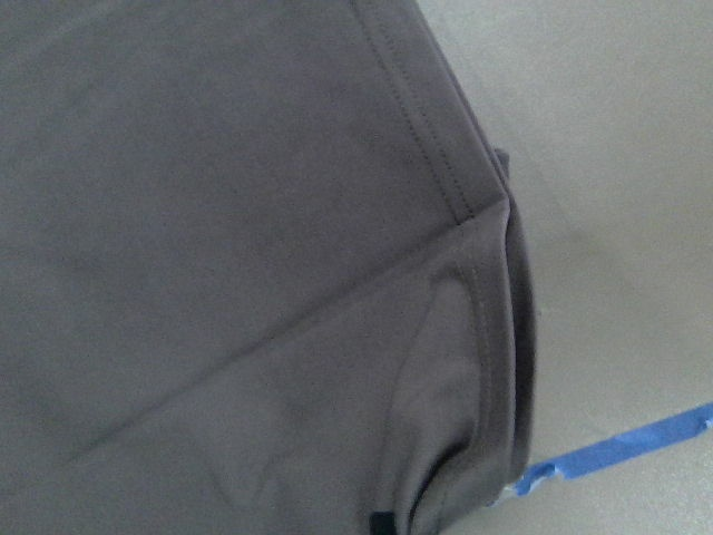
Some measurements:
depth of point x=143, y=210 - 22.6 centimetres
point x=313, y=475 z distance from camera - 20.7 centimetres
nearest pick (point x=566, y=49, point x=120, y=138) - Point x=566, y=49
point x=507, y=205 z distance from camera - 19.9 centimetres
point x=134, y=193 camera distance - 22.7 centimetres
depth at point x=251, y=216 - 21.8 centimetres
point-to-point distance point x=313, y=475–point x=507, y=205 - 13.2 centimetres
